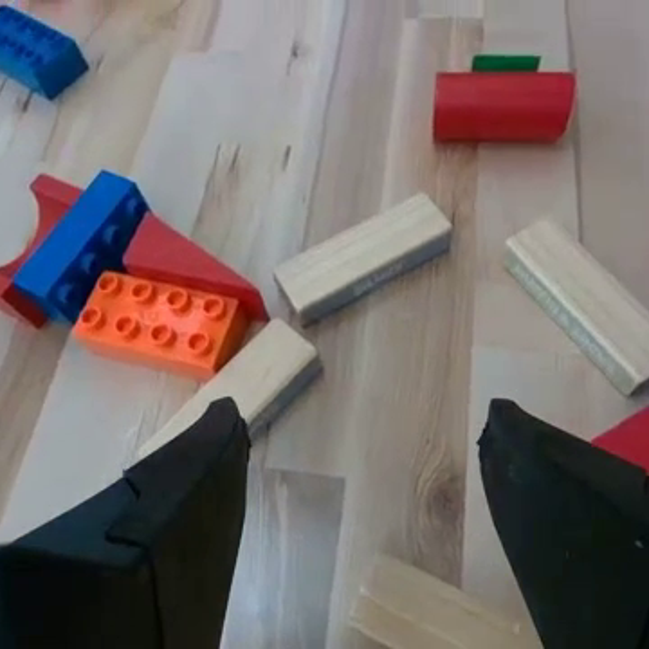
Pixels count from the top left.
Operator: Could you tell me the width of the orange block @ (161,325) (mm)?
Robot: 33 mm
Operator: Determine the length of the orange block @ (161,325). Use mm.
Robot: 65 mm
